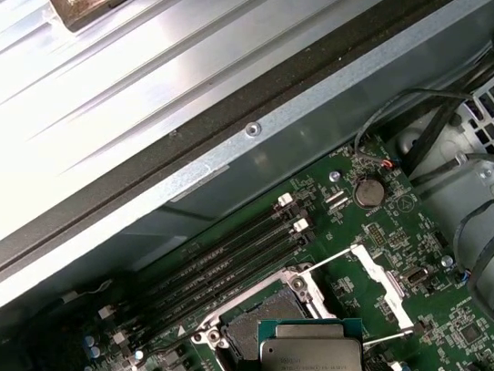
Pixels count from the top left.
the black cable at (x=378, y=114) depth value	223 mm
